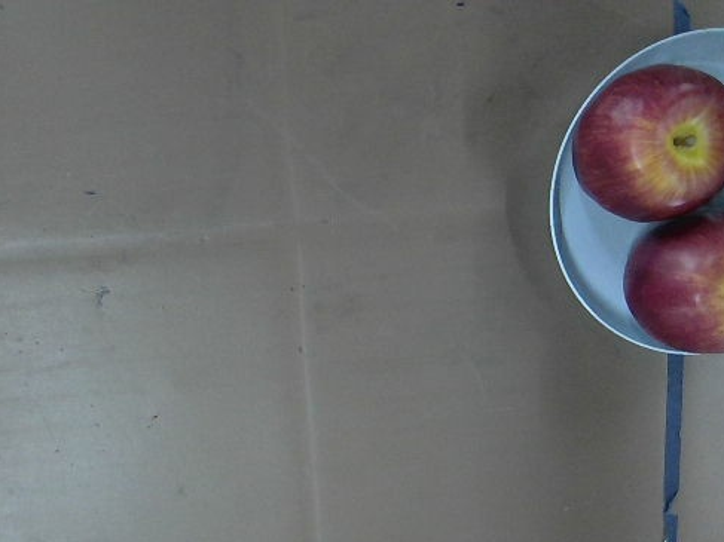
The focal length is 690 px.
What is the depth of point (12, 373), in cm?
42.6
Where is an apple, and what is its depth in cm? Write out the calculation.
Position in the image: (659, 140)
Edges: (605, 89), (713, 197)
Size in the image = √((713 - 605)² + (197 - 89)²) = 153 px
Actual size ≈ 7.7 cm
Depth = focal length × actual size / size in the image = 690 × 7.7 / 153 = 34.7 cm
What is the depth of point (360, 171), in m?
0.406
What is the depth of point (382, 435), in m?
0.437
